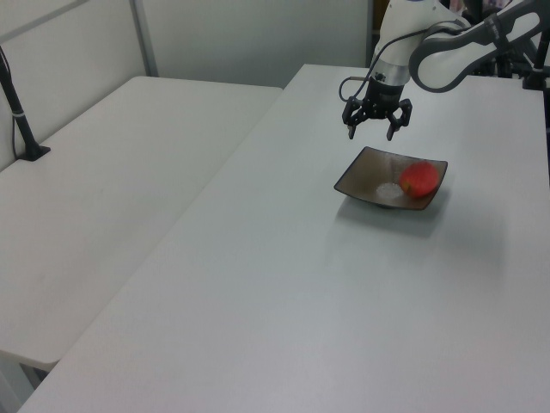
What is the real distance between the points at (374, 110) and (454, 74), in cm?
24.6
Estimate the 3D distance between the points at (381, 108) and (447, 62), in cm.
25.4
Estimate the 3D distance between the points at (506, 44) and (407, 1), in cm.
19.7
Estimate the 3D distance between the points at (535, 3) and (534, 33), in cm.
4.8
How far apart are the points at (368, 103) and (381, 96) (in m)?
0.044
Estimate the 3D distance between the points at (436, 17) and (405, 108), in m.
0.231
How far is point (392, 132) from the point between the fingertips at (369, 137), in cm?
5.2
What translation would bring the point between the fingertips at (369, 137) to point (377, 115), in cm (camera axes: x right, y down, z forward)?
0.7, -4.0, -5.9
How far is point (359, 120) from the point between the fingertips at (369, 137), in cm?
7.2
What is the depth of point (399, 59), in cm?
103.8
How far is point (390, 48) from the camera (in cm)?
103.0
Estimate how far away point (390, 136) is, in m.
1.222
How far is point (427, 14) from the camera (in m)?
0.978
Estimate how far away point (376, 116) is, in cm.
117.6
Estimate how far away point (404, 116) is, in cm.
118.1
